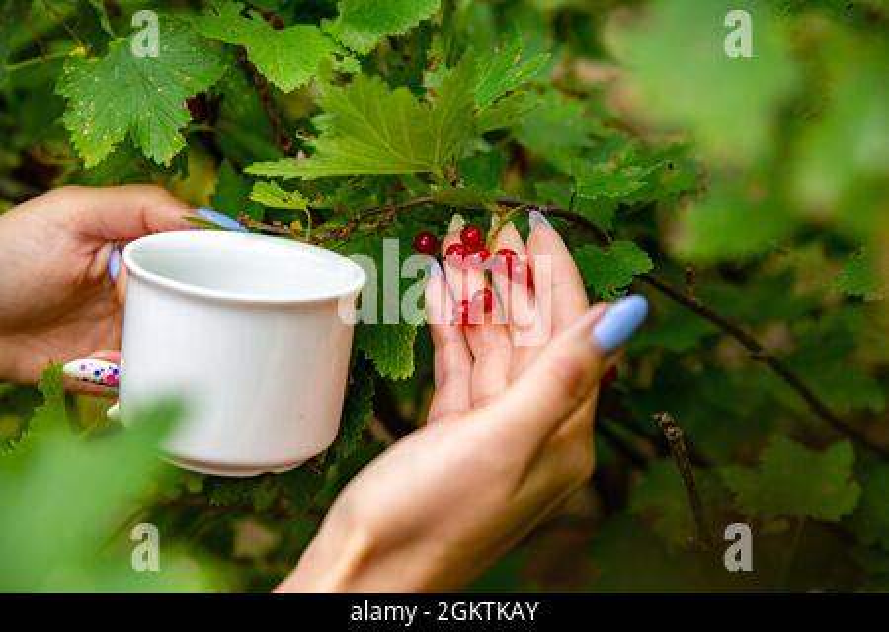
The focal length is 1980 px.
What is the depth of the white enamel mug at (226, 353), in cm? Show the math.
Opposite edges: (121, 353), (351, 353)
Physical size ≈ 8.3 cm
Apparent size = 351 − 121 = 230 px
Depth = focal length × physical size ÷ apparent size = 1980 × 8.3 ÷ 230 = 71.5 cm
